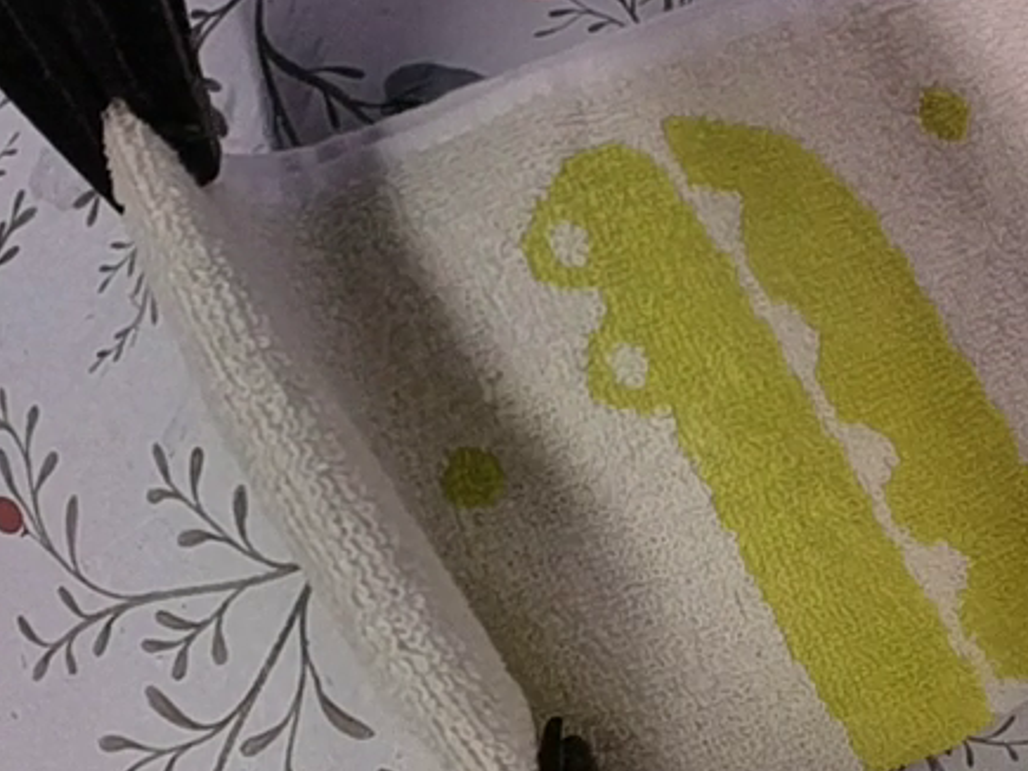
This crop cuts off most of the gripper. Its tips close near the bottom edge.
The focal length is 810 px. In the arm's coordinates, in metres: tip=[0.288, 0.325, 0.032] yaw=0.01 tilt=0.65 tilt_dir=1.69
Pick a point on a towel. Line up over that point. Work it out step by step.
Towel: pixel (752, 386)
Spot straight below the gripper: (527, 767)
Offset right in the picture ~ 0.034 m
Offset up in the picture ~ 0.051 m
Picture right, in the arm's axes = (cos(yaw), sin(yaw)) = (cos(0.01), sin(0.01)) = (1.000, 0.010)
Picture up, in the arm's axes = (-sin(yaw), cos(yaw)) = (-0.010, 1.000)
Move = offset right * picture right + offset up * picture up = 0.034 * (1.000, 0.010) + 0.051 * (-0.010, 1.000) = (0.033, 0.051) m
Target = tip + move = (0.288, 0.325) + (0.033, 0.051) = (0.321, 0.376) m
Distance to move = sqrt(0.033**2 + 0.051**2) = 0.061 m
Lined up to begin with (within 0.02 m)? 0.061 >= 0.02, so no
